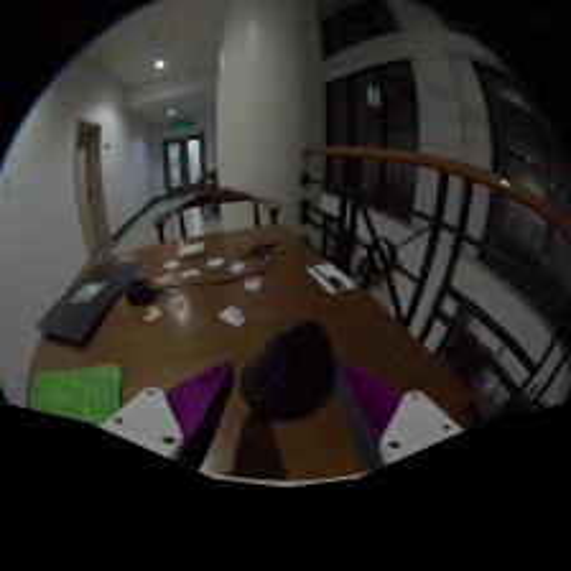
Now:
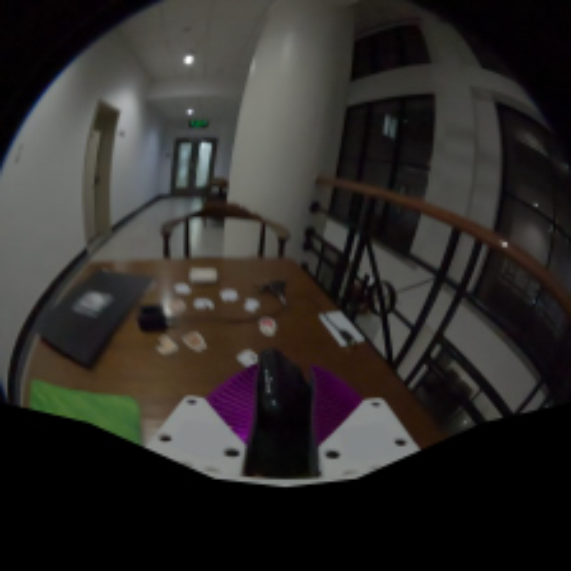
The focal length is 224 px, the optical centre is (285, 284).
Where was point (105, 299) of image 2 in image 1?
[100, 286]
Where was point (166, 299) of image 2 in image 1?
[156, 275]
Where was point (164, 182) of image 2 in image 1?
[158, 185]
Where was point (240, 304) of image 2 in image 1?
[226, 268]
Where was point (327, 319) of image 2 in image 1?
[315, 270]
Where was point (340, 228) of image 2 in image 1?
[339, 201]
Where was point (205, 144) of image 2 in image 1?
[192, 141]
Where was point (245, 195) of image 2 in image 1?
[235, 179]
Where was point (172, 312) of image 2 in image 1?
[159, 285]
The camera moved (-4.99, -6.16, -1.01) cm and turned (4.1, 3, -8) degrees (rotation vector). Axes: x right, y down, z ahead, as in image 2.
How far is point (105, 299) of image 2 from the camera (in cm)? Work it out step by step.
In image 1: (100, 286)
Lens distortion: too large to triangulate
Estimated depth ≈ 36.4 cm
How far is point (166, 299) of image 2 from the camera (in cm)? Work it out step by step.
In image 1: (156, 275)
Lens distortion: too large to triangulate
Estimated depth ≈ 43.2 cm
